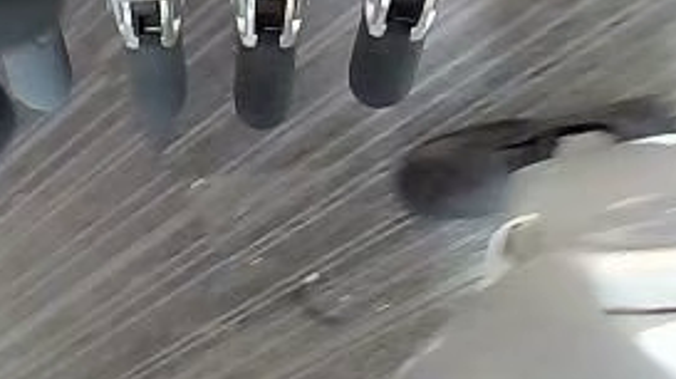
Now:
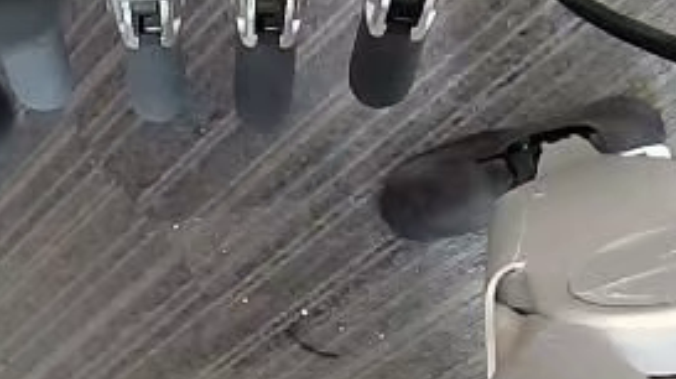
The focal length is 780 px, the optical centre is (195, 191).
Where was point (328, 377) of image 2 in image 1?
[326, 342]
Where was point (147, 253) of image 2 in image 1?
[165, 207]
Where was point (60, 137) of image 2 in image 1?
[93, 85]
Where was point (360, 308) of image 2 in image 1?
[365, 280]
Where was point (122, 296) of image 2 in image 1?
[137, 245]
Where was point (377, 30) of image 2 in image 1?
on the gripper
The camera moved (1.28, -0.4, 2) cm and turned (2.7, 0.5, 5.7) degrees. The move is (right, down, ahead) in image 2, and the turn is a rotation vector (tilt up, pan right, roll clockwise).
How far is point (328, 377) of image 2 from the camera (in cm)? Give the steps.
Match in image 1: (326, 342)
Lens distortion: small
Without the rotation = (326, 342) rotated by (-2.7, -0.5, -5.7) degrees = (337, 367)
Disparity in y = 367 − 377 = -10 px
Pixels from centre = 367 − 191 = 176 px
Depth = (focal length × move down − pixels from centre × move ahead) / disparity = (780 × (-0.4) − 176 × 2) / (-10) = (-312 − 352) / (-10) = -664 / (-10) = 66.4 cm
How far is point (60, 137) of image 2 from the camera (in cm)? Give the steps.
Match in image 1: (93, 85)
Lens distortion: small
Without the rotation = (93, 85) rotated by (-2.7, -0.5, -5.7) degrees = (78, 133)
Disparity in x = 78 − 60 = 18 px
Pixels from centre = 78 − 195 = -117 px
Depth = (focal length × move right − pixels from centre × move ahead) / disparity = (780 × 1.28 − (-117) × 2) / 18 = (998.4 − (-234)) / 18 = 1232.4 / 18 = 68.5 cm
